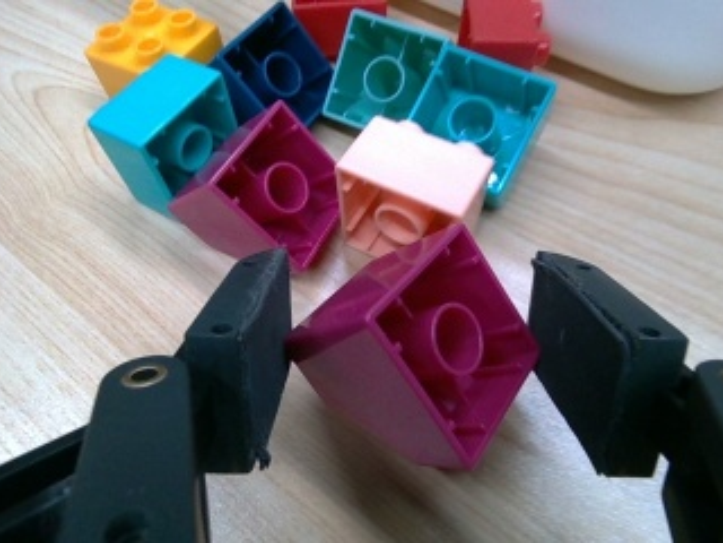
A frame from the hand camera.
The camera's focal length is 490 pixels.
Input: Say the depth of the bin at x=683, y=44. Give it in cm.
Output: 14.0
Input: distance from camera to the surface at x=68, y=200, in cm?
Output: 15.1
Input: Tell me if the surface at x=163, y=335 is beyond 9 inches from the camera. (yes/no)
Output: No.
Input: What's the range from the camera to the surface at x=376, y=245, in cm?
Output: 13.0
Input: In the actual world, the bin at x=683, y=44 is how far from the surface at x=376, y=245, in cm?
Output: 10.8
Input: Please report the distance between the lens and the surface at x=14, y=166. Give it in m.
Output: 0.159
